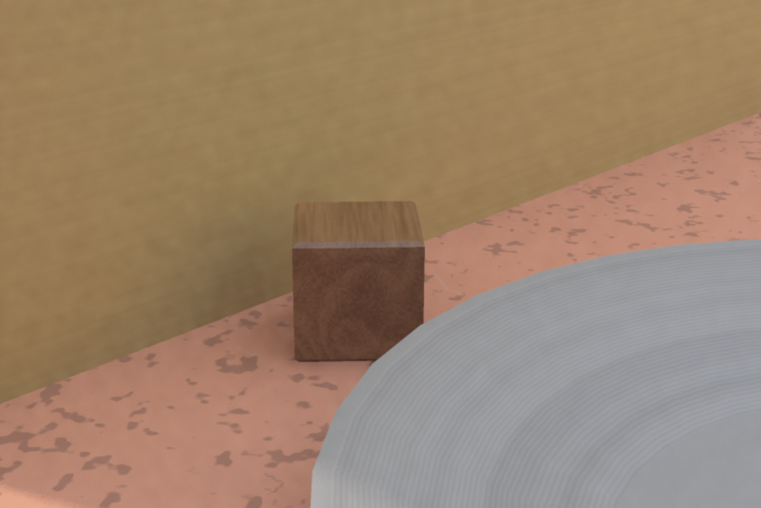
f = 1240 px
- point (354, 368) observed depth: 11.2 inches
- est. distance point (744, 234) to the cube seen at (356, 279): 5.7 inches
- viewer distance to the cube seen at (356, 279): 11.0 inches
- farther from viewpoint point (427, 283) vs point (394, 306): point (427, 283)
